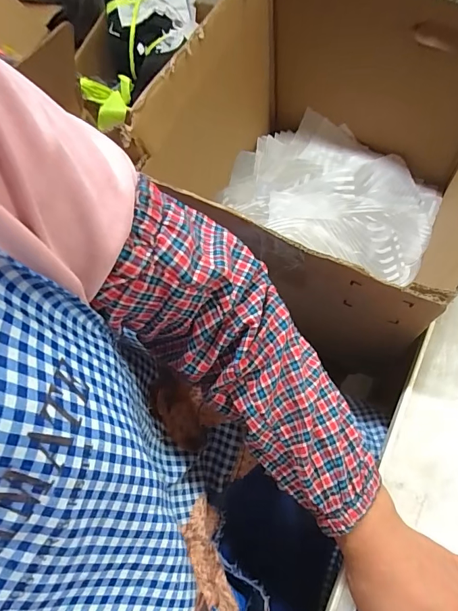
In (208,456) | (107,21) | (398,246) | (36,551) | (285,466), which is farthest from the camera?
(107,21)

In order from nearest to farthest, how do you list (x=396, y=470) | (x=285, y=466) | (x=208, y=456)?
(x=285, y=466) → (x=396, y=470) → (x=208, y=456)

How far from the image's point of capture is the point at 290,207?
0.67 meters

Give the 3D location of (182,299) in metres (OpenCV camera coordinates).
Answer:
(-0.026, -0.003, 0.254)

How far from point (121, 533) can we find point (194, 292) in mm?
141

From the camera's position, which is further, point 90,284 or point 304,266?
point 304,266

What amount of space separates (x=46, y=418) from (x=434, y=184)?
71.6cm

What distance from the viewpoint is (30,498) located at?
17.7cm

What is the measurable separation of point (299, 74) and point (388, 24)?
5.78 inches

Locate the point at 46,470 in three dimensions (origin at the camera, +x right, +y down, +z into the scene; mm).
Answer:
(-76, 71, 177)

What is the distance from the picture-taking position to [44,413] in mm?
177

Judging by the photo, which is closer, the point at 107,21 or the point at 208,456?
the point at 208,456

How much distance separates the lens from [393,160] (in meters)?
0.68

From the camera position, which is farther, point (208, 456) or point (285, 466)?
point (208, 456)

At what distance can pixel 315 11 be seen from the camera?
1.758 feet

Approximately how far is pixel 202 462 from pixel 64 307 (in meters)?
0.22

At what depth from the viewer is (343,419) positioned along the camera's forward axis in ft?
0.99

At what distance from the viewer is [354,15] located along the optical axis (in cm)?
53.4

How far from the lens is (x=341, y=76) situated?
62.9cm

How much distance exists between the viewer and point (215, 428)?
15.22 inches

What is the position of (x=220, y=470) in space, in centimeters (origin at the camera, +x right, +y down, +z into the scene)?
(-0.6, 15.9, 37.7)

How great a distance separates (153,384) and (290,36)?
0.52 meters

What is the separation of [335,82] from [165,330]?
558 mm
